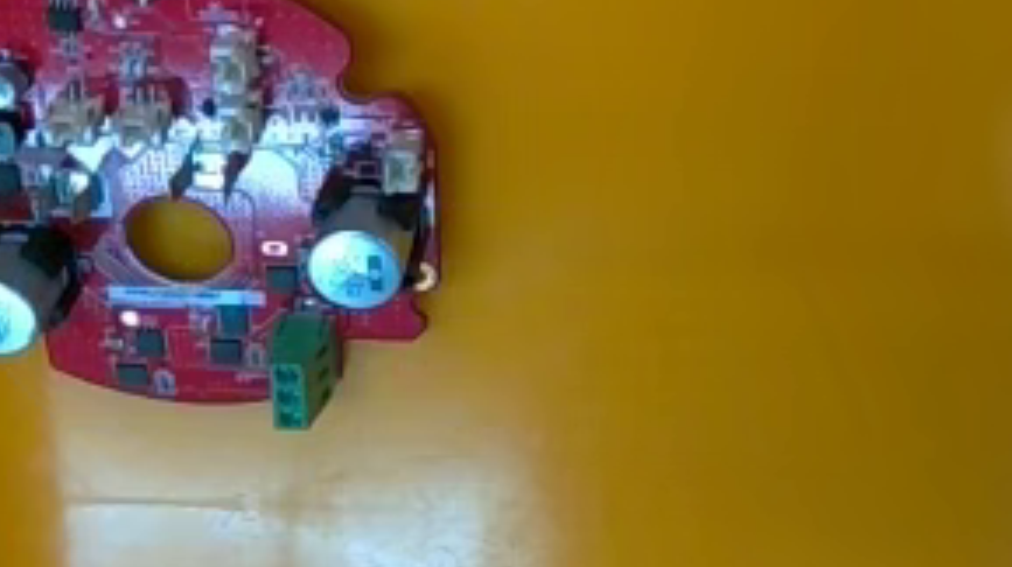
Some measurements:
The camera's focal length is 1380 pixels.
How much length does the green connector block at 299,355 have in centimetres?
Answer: 2.0 cm.
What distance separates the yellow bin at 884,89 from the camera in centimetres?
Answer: 24.4 cm.
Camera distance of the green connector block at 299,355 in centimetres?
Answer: 24.1 cm.
